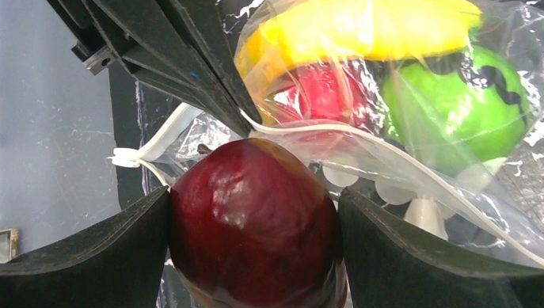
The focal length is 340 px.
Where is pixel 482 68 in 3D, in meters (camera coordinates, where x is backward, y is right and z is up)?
(-0.178, 0.108, 0.044)

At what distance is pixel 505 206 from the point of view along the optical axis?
226mm

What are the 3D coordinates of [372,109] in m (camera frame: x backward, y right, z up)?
(-0.202, 0.059, 0.026)

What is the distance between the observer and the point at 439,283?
6.7 cm

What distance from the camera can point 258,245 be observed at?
0.11 metres

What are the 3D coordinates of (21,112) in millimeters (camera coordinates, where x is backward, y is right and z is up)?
(-589, -446, 75)

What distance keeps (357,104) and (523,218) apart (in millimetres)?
131

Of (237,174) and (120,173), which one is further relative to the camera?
(120,173)

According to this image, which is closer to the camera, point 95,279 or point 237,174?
point 95,279

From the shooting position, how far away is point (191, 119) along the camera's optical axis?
0.23m

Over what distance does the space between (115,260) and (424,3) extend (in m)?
0.18

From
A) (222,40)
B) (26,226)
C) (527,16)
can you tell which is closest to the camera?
(222,40)

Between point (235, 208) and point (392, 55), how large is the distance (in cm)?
12.5

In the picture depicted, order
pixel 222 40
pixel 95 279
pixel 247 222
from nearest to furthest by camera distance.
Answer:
pixel 95 279 < pixel 247 222 < pixel 222 40

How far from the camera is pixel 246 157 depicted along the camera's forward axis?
0.12 metres

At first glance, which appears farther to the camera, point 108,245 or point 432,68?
point 432,68

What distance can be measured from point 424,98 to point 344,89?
4.3 cm

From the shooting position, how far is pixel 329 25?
19.1 cm

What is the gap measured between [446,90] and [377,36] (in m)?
0.05

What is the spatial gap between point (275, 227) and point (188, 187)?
0.119ft

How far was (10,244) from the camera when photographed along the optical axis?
0.54 metres

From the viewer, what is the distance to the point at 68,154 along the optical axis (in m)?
0.50

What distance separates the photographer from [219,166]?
0.405 ft
